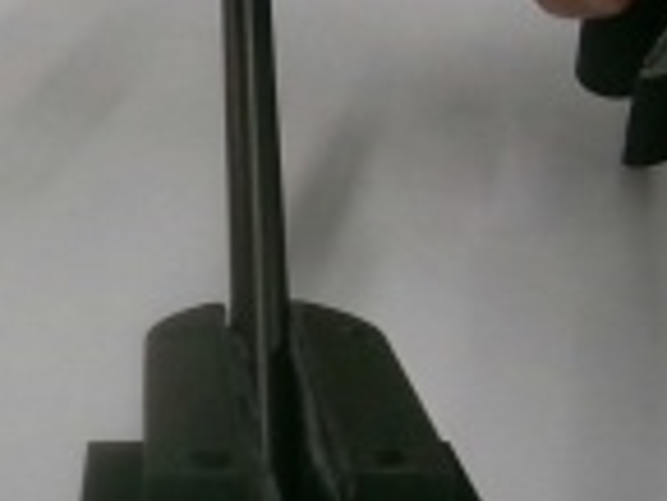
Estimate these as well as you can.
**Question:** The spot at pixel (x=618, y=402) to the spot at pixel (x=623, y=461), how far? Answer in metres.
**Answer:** Approximately 0.021 m.

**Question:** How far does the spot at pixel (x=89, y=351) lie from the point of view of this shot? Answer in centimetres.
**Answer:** Approximately 23.2 cm.

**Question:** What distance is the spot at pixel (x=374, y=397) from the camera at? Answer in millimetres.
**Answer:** Approximately 91 mm.

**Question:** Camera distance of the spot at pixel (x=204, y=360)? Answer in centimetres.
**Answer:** Approximately 9.8 cm.

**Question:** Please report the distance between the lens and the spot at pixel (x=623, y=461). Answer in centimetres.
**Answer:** Approximately 25.4 cm.

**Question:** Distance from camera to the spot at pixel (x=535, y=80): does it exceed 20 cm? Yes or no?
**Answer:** Yes.

